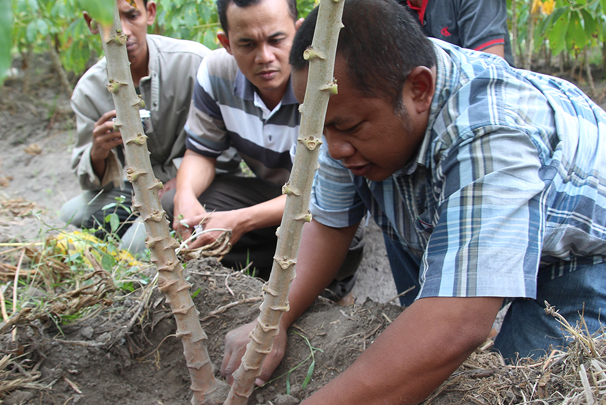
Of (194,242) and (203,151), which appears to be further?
(203,151)

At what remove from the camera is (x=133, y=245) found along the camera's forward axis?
247 centimetres

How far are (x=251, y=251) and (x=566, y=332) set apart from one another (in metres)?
1.80

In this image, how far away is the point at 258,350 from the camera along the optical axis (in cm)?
111

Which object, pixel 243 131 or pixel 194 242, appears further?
pixel 243 131

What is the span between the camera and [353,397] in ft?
3.51

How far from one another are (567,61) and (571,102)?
14.6ft

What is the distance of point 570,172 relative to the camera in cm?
131

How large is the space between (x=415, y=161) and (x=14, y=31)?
18.1 feet

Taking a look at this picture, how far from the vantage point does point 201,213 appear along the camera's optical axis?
7.84ft

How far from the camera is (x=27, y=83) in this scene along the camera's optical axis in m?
6.65

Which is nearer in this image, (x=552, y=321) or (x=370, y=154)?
(x=370, y=154)

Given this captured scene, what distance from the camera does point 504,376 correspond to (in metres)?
1.18

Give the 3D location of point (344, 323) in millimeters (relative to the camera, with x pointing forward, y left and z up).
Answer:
(1546, -125, -365)

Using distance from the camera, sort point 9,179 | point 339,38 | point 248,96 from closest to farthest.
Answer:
point 339,38
point 248,96
point 9,179

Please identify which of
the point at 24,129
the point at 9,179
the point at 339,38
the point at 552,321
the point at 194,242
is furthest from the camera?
the point at 24,129

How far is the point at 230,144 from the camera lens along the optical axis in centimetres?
281

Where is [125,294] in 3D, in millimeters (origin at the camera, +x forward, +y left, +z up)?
(1738, 589, -307)

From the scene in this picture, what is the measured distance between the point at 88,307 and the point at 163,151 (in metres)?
1.52

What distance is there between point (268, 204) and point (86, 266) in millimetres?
847

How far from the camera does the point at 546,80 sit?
1.58m

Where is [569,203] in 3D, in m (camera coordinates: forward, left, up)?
(1.32, -0.70, 0.00)

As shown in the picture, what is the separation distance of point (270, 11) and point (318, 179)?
87 cm
